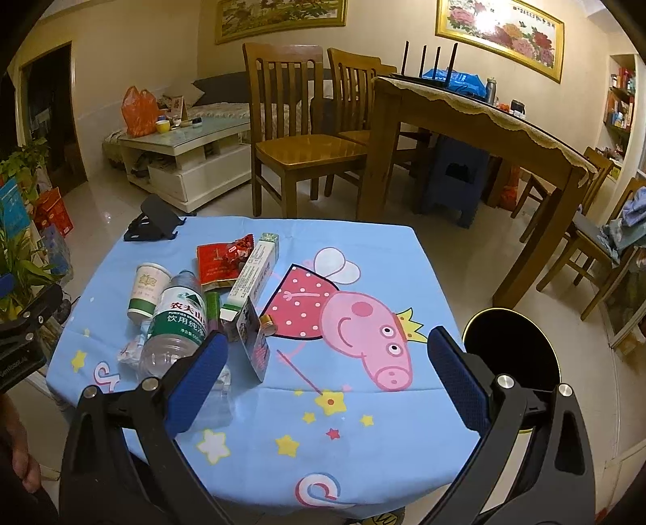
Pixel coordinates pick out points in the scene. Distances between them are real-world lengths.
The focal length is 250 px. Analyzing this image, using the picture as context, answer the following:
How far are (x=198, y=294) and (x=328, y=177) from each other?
4.388 feet

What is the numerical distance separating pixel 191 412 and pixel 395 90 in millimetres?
890

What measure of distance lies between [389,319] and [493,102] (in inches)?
59.81

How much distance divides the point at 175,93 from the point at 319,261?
372.2cm

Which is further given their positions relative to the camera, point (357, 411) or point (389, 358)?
point (389, 358)

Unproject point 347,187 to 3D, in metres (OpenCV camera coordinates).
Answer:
(0.148, -0.489, 1.636)

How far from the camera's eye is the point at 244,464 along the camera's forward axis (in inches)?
6.71

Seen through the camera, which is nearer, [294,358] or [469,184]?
[294,358]

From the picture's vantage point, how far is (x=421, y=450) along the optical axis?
0.188m

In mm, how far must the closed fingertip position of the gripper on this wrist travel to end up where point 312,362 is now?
163

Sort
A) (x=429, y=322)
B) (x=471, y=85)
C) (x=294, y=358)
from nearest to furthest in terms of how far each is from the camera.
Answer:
(x=294, y=358) < (x=429, y=322) < (x=471, y=85)

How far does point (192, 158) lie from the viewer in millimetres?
1188

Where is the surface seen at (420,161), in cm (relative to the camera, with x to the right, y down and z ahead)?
(58.0, -60.1, 135.7)

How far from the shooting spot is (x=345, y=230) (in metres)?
0.463

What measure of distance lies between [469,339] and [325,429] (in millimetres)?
315

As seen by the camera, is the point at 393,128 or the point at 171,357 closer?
the point at 171,357

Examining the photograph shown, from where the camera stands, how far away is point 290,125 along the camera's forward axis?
1108mm

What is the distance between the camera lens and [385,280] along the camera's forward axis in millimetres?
381

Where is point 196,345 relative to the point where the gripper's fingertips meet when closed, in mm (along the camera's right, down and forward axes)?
(-109, 35, 50)

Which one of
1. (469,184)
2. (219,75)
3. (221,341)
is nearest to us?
(221,341)

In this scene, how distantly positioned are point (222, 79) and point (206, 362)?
339.7cm

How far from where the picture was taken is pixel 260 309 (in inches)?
12.70

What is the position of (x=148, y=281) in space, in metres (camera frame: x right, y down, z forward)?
(-0.235, 0.028, 0.267)

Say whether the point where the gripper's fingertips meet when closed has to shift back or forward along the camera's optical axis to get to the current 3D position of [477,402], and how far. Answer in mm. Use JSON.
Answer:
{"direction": "back", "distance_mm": 69}

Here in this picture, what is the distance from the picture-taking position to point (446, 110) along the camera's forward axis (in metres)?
0.618

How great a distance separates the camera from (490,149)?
61.8 cm

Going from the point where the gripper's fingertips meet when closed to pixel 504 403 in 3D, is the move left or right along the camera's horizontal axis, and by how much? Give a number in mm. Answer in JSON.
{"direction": "right", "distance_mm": 53}
